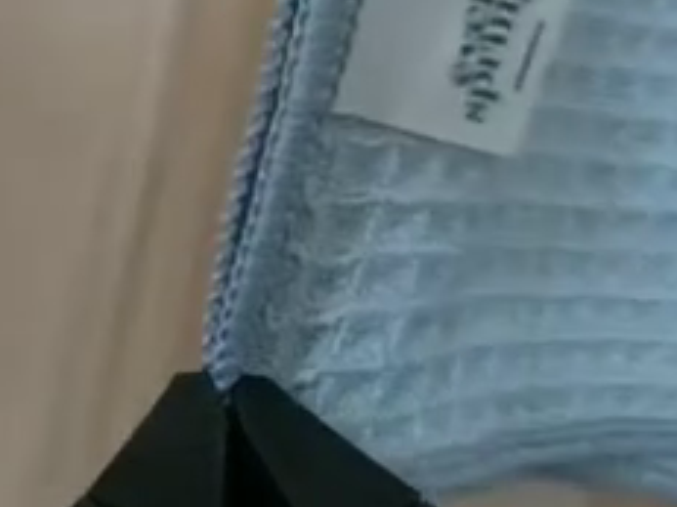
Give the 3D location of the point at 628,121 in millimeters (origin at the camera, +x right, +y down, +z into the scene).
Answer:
(47, -22, 171)

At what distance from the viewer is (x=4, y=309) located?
0.140 meters

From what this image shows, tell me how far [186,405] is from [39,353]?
0.056 metres

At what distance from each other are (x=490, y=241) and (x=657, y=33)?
0.046 metres

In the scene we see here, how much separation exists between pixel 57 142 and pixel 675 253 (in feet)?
0.345

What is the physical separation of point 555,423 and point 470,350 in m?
0.020

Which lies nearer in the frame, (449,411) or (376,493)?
(376,493)

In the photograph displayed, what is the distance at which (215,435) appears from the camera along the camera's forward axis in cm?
8.7

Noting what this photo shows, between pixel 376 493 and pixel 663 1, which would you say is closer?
pixel 376 493

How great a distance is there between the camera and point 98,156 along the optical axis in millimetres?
144

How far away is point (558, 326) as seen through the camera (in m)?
0.168

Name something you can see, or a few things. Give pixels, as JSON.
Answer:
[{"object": "small white tag", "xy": [458, 24]}]

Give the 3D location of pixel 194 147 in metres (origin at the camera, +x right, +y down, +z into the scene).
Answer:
(-0.023, -0.017, 0.150)

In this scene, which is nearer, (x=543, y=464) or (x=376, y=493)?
(x=376, y=493)

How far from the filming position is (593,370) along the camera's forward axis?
17.0 centimetres

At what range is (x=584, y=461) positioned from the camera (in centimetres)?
16.9

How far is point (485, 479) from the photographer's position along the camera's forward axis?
0.160m

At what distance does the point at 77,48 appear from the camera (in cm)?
14.3
